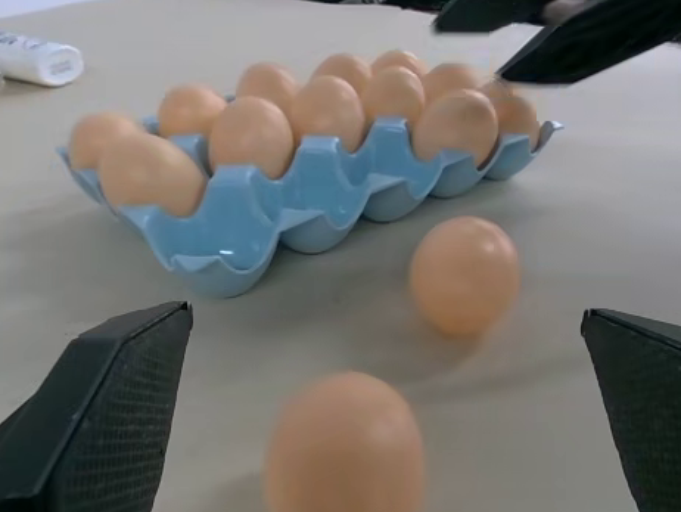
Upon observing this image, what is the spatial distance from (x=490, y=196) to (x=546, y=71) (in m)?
0.085

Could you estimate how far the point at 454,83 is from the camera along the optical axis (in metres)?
0.312

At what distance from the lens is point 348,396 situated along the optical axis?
0.447ft

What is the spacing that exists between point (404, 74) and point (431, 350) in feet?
0.523

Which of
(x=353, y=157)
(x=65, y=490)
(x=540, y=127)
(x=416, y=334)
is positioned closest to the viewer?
(x=65, y=490)

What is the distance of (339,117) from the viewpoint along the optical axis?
0.267 metres

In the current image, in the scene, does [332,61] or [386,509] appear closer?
[386,509]

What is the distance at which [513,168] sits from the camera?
0.312m

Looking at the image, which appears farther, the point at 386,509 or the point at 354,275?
the point at 354,275

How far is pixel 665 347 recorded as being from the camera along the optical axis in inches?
3.07

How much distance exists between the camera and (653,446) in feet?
0.259

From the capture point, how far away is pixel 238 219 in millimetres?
228

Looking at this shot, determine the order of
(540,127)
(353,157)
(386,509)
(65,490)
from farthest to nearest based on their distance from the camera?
1. (540,127)
2. (353,157)
3. (386,509)
4. (65,490)

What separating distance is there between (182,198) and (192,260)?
0.041 metres

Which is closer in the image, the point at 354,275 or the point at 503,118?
the point at 354,275

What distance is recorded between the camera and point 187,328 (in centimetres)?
10.1

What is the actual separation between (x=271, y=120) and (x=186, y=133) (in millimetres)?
43

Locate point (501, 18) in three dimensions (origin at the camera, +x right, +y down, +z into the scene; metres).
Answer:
(0.080, -0.118, 0.292)

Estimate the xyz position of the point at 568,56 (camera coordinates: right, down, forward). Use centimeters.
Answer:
(8.6, -7.6, 22.2)

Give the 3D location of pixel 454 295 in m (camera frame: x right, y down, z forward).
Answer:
(0.040, 0.014, 0.202)

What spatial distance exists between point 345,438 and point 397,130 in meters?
0.170

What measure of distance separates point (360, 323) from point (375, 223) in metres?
0.083

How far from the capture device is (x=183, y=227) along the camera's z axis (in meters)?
0.234
